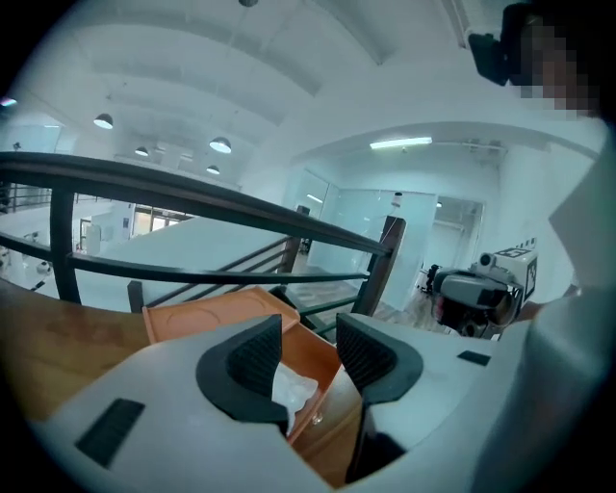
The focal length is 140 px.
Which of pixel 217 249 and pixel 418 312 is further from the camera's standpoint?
pixel 418 312

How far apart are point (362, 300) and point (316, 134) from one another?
117.30 inches

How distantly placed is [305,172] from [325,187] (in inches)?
34.86

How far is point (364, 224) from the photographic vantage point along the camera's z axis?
13.560 feet

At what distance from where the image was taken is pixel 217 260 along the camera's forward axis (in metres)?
1.72

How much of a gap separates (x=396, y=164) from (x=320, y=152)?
8.002 feet

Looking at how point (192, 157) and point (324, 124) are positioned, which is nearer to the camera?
point (324, 124)

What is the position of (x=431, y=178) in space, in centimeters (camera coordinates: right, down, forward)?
(304.1, -168.9, 275.1)

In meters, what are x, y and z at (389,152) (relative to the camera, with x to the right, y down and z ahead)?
(2.395, -2.793, 3.528)

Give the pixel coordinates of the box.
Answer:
(321, 357)

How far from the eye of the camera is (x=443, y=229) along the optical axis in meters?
4.42

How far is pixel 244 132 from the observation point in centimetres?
437.4

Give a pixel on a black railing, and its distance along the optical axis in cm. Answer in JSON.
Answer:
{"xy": [192, 189], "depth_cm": 26.7}

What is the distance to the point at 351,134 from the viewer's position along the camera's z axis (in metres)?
1.80

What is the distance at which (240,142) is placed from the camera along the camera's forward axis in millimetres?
5036

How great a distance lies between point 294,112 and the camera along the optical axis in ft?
10.79

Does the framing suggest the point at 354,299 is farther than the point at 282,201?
No

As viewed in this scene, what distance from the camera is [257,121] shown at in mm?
3824

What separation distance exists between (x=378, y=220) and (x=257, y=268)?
3396 mm
